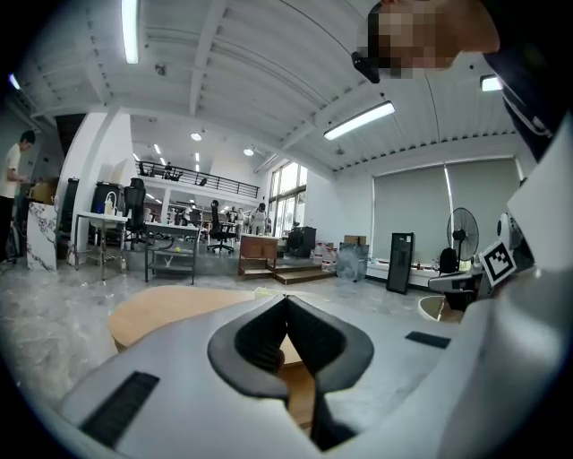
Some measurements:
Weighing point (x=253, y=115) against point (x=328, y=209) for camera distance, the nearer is point (x=253, y=115).
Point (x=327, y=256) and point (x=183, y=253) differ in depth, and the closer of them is point (x=183, y=253).
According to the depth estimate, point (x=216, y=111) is 1.87 meters from the camera.
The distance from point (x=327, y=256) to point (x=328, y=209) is 1.67 meters.
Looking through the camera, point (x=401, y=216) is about 2.52 meters away.
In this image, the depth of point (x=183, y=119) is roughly 1.67 meters.
